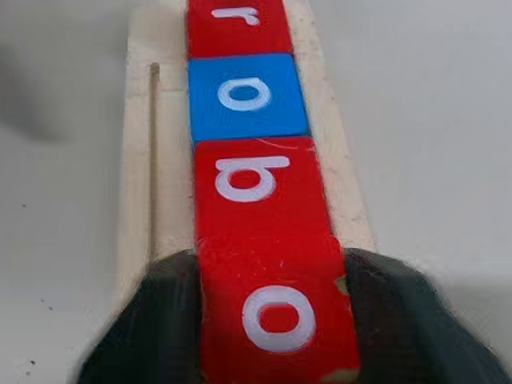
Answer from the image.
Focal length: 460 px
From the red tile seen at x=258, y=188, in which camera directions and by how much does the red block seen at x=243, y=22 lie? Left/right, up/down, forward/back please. Left 0.002 m, up 0.053 m, forward 0.032 m.
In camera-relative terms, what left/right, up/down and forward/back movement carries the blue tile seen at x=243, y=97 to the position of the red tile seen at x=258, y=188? Right 0.003 m, down 0.026 m, back 0.015 m.
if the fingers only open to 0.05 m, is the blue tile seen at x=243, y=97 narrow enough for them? Yes.
